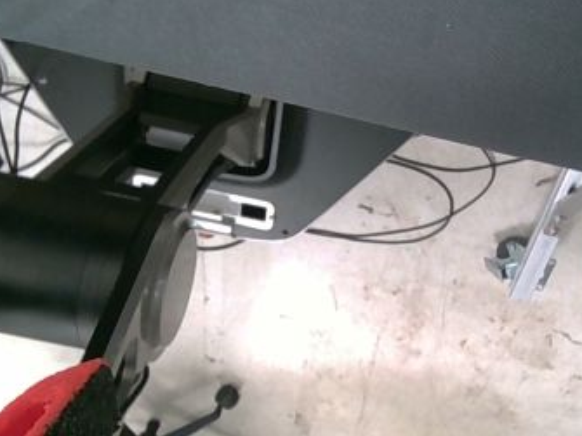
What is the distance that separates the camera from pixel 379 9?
0.179 meters

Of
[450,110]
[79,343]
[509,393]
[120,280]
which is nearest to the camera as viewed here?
[450,110]

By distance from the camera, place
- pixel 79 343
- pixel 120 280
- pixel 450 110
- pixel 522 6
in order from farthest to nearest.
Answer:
1. pixel 79 343
2. pixel 120 280
3. pixel 450 110
4. pixel 522 6

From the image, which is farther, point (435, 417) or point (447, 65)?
point (435, 417)

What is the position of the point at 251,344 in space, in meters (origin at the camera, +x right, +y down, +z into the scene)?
(-0.093, 0.309, 1.658)

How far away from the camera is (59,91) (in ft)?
2.911

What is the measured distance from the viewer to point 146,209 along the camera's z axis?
1.712ft

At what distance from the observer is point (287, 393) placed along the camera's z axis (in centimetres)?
176.2

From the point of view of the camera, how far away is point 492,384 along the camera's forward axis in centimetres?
159.8

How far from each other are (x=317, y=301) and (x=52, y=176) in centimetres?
99.7

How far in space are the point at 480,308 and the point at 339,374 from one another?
42.4 centimetres

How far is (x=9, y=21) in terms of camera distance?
0.674ft

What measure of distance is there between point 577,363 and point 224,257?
851mm

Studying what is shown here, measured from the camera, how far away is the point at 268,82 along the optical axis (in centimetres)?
20.2

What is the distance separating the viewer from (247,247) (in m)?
1.447

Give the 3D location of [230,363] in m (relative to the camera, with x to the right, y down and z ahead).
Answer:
(-0.149, 0.369, 1.723)

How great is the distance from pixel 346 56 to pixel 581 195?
1.130m

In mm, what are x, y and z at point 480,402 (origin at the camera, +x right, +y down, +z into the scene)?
(480, 468, 1647)

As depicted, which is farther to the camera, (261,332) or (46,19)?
(261,332)

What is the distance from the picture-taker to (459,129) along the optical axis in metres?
0.199

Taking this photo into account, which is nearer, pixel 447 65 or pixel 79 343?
pixel 447 65

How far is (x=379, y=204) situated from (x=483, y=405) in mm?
690

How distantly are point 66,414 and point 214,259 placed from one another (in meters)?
1.410
